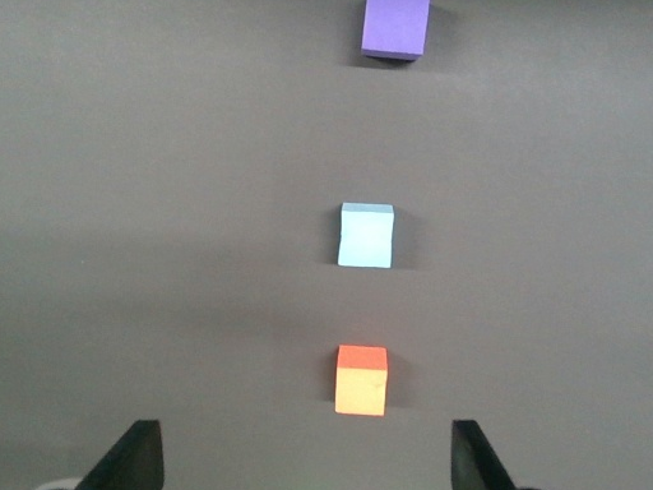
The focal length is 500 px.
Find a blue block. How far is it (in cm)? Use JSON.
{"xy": [367, 223], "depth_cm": 54.0}
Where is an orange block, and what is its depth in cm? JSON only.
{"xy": [361, 377], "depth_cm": 59.2}
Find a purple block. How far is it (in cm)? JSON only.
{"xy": [396, 22], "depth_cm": 48.1}
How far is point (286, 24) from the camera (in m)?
0.54
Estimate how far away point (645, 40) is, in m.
0.52
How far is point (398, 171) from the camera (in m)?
0.58
